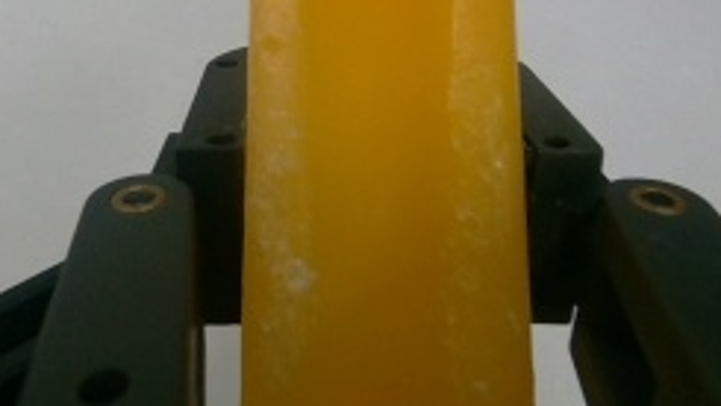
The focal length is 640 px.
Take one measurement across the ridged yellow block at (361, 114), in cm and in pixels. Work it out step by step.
Real size ≈ 3.2 cm
Endpoints: (248, 114), (516, 114)
Size in the image = 516 − 248 = 268 px
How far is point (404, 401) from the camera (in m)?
0.068
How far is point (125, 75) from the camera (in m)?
0.212
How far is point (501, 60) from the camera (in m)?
0.077
